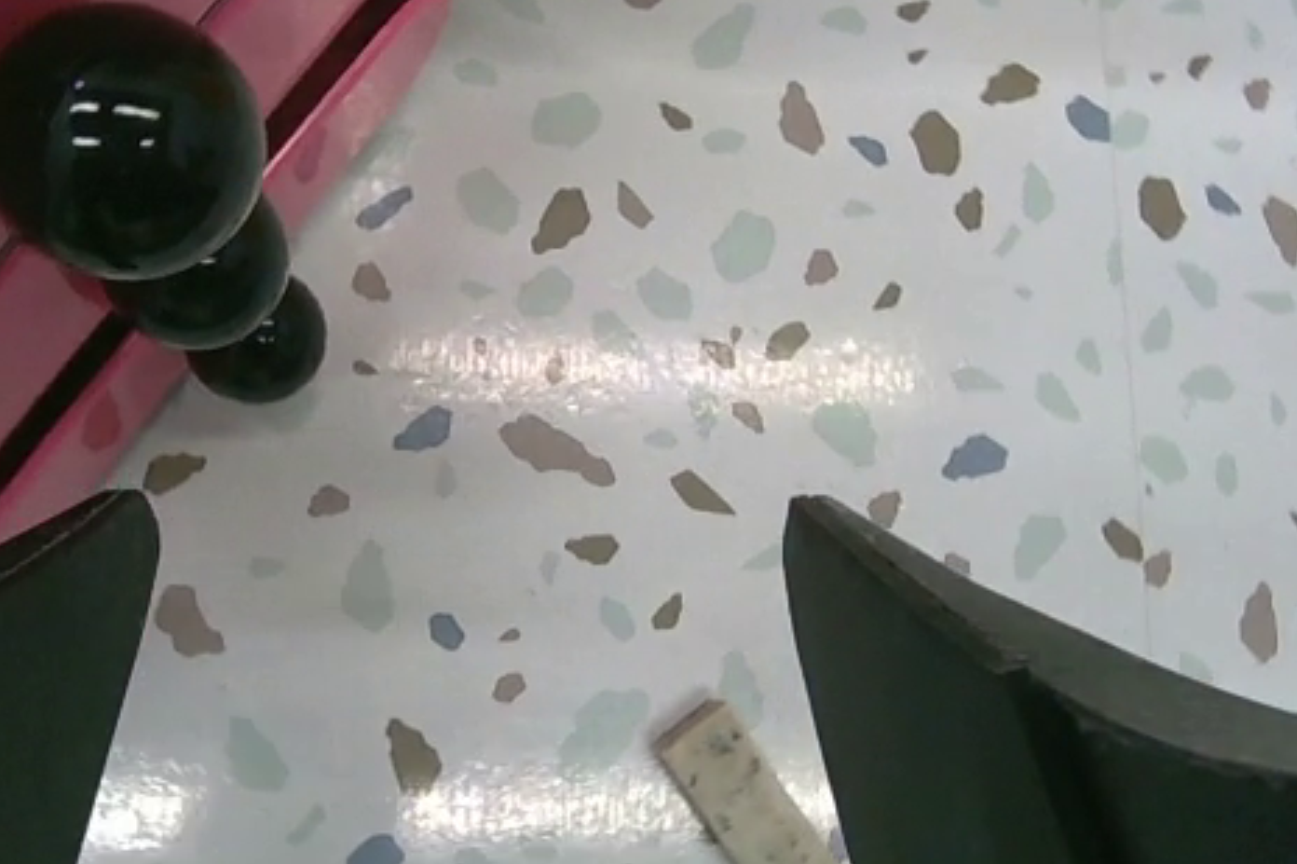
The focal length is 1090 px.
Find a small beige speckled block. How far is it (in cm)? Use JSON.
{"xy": [784, 862], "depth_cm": 26.0}
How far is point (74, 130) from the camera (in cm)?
11.0
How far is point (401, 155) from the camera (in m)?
0.283
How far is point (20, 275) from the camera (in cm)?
15.4
